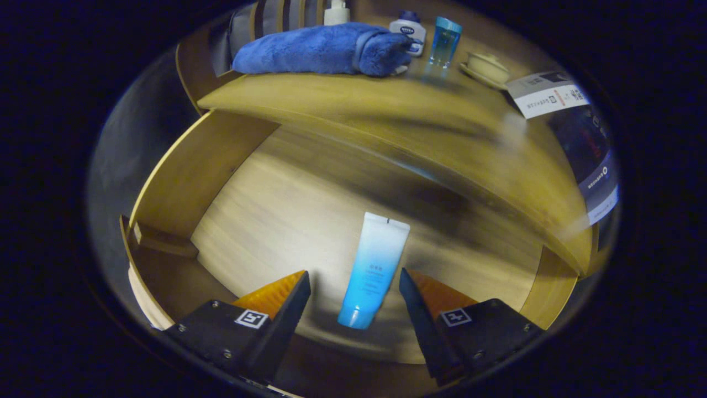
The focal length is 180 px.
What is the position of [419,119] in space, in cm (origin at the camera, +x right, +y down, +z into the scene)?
(3.6, -5.8, 9.0)

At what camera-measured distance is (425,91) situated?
0.110m

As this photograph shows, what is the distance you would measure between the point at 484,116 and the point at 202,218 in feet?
1.124

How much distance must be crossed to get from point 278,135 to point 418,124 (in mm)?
221

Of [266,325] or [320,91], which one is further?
[320,91]

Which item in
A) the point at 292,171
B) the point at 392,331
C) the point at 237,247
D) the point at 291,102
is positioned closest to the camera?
the point at 291,102

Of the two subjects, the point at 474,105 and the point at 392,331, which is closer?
the point at 474,105

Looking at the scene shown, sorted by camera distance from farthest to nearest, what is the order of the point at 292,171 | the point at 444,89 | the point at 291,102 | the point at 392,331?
1. the point at 292,171
2. the point at 392,331
3. the point at 444,89
4. the point at 291,102

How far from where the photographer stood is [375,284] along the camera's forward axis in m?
0.133

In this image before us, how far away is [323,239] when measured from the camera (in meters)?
0.176

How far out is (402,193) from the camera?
0.627 ft

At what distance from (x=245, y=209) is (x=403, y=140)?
0.194 meters

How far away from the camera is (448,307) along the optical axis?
2.94 inches

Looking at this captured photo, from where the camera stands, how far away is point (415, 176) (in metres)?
0.198

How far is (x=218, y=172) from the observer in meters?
0.180

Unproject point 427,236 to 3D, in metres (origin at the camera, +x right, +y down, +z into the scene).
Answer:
(0.071, 0.036, 0.174)

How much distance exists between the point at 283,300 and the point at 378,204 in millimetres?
137

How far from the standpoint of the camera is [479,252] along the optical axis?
0.163m

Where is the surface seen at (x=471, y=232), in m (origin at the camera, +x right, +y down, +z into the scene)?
(0.126, 0.034, 0.172)

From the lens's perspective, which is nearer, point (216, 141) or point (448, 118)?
point (448, 118)

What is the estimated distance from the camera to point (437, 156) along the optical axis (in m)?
0.079

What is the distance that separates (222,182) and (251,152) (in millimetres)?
65

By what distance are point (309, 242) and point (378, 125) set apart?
141mm
